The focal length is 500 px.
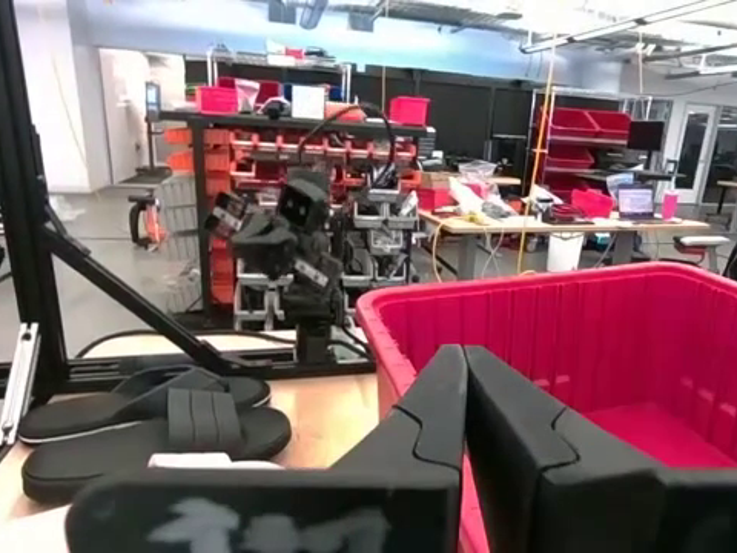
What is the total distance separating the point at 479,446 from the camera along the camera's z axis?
0.083m

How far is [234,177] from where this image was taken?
251.7 cm

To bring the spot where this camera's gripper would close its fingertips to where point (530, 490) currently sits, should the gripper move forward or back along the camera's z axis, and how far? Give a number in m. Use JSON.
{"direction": "back", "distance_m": 0.047}

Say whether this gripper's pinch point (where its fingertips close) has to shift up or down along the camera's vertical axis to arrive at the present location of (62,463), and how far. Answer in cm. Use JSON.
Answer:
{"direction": "down", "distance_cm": 17.5}

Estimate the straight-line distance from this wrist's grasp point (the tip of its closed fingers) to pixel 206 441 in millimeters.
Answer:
514

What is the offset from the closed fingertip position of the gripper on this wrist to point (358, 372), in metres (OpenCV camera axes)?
(-0.034, 0.132, 0.680)

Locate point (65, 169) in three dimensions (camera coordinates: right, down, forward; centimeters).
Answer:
(-309.6, -109.7, 536.9)

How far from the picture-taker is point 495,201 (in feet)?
8.822

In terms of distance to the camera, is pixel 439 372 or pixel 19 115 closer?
pixel 439 372

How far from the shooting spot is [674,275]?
59.4 centimetres

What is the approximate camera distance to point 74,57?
5.194 meters

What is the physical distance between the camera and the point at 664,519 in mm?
34

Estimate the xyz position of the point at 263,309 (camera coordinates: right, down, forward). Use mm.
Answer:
(-508, 162, 2492)

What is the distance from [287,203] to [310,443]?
0.298 metres

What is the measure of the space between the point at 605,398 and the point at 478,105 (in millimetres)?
4507

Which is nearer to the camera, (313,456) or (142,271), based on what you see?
(313,456)

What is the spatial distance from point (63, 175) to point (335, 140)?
13.840 feet

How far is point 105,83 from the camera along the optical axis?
215.53 inches

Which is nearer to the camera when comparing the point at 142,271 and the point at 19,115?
the point at 19,115

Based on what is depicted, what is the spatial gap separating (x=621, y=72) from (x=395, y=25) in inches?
99.69

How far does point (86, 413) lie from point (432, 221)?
2.040 meters

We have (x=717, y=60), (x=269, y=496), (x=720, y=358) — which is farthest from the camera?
(x=717, y=60)

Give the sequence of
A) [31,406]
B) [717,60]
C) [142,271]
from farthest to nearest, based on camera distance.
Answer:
[717,60] → [142,271] → [31,406]

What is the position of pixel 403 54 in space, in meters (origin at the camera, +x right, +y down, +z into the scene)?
(0.377, -2.352, 5.250)

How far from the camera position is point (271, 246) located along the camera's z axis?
57.0 cm

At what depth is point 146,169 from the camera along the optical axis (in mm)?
5851

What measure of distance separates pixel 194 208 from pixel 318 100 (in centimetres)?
88.9
